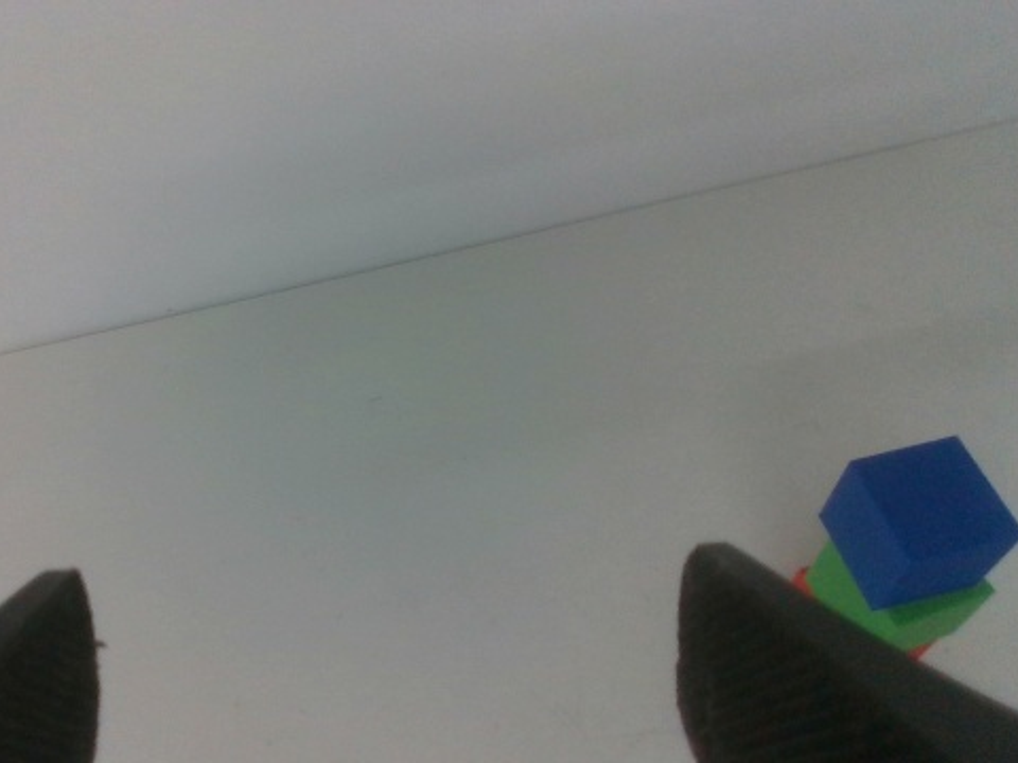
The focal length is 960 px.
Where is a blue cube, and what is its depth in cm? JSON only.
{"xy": [923, 528], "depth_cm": 38.1}
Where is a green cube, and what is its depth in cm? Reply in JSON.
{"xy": [923, 622], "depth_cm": 41.6}
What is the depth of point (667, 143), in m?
0.681
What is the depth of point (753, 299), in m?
0.651
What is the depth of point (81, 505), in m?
0.634
